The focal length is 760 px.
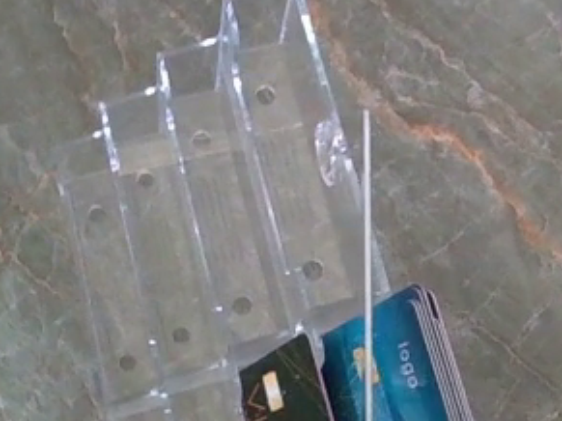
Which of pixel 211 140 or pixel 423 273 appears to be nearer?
pixel 423 273

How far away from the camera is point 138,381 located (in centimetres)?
29.3

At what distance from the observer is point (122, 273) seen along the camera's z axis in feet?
1.007

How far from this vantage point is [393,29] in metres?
0.339

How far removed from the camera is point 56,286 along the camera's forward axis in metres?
0.308

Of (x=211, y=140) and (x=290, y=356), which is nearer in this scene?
(x=290, y=356)

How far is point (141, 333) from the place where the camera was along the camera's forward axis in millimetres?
299

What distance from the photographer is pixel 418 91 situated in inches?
12.92

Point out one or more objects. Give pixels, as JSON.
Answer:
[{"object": "held card", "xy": [369, 292]}]

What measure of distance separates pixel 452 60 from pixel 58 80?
169 millimetres

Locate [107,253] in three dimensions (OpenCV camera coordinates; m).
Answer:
(-0.068, 0.018, 0.310)

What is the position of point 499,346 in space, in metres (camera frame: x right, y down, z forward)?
(0.087, 0.054, 0.290)

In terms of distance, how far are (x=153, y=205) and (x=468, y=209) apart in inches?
5.07

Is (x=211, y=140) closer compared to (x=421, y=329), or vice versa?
(x=421, y=329)

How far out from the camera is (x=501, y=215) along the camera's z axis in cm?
30.8

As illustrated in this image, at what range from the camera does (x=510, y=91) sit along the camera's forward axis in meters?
0.326

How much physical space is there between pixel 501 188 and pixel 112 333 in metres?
0.168

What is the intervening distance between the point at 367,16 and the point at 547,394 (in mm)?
181
